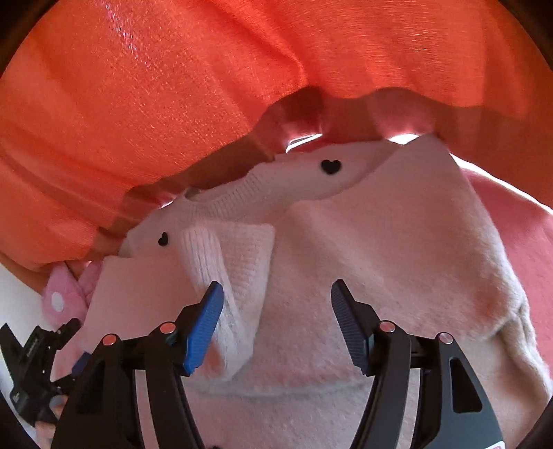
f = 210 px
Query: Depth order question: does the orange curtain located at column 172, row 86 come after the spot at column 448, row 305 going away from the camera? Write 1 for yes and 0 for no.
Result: 1
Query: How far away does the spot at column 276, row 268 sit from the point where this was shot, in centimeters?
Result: Around 16.6 centimeters
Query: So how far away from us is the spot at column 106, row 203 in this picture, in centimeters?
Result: Around 25.2 centimeters
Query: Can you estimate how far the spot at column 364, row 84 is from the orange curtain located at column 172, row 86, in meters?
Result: Around 0.177 meters
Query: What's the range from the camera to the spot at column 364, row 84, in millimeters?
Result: Around 147 millimeters
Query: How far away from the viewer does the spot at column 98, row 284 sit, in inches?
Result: Around 11.1 inches
